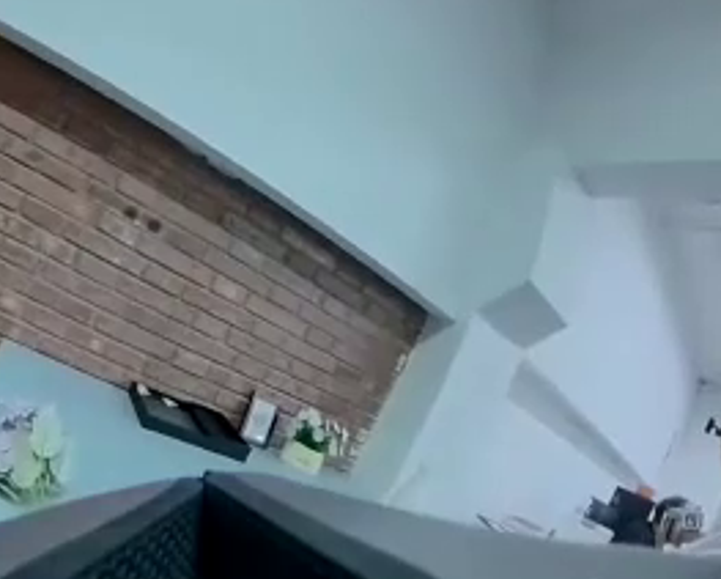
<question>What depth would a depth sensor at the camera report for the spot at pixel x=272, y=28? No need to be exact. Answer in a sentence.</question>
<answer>The camera is separated from the spot at pixel x=272, y=28 by 99 centimeters.</answer>
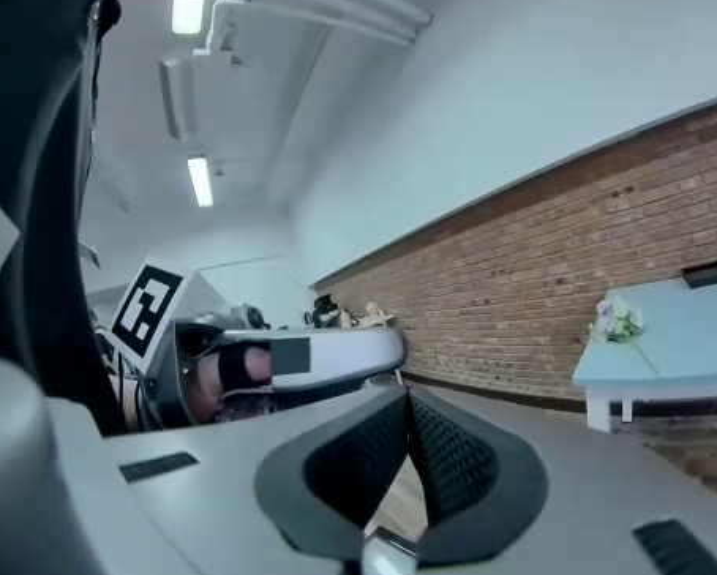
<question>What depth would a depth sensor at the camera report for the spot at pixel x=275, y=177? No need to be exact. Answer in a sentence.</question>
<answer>The camera is separated from the spot at pixel x=275, y=177 by 352 centimeters.</answer>
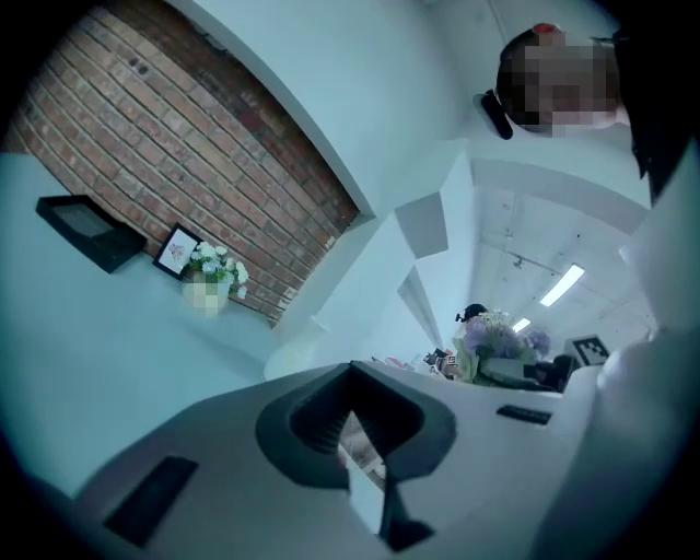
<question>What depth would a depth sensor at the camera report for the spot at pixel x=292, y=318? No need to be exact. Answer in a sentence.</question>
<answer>The camera is separated from the spot at pixel x=292, y=318 by 72 centimeters.</answer>
